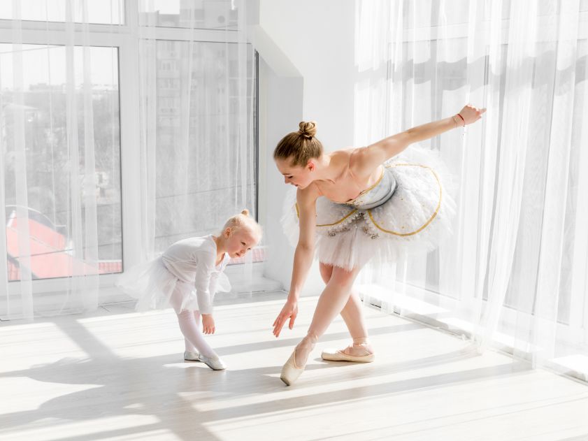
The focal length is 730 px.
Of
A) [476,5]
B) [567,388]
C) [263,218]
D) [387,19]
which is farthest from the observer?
[263,218]

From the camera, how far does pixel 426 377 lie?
329 cm

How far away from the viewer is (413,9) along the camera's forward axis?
4.13 metres

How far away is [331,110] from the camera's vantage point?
15.7 feet

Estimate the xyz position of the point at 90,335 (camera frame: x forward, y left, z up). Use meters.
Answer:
(3.96, 1.09, -0.62)

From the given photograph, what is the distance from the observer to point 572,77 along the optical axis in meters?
3.16

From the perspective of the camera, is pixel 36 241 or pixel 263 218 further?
pixel 263 218

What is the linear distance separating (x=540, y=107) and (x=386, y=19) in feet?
4.59

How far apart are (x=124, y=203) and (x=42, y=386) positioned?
5.63 feet

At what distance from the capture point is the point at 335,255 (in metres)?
3.30

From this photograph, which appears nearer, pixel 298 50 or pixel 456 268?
pixel 456 268

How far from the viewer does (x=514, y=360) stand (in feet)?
11.5

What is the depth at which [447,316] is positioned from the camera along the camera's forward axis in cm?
403

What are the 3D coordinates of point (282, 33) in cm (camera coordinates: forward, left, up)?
(461, 7, 117)

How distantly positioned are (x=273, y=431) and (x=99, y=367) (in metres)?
1.12

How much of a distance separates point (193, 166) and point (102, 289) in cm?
97

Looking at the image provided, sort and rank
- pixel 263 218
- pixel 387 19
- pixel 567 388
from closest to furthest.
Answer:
pixel 567 388
pixel 387 19
pixel 263 218

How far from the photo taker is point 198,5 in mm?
4655

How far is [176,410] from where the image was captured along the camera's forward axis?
2861mm

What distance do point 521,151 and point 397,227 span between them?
28.8 inches

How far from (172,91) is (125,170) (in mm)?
574

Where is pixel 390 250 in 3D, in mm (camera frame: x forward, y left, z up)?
(3249, -428, -133)

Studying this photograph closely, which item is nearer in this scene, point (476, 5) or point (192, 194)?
point (476, 5)
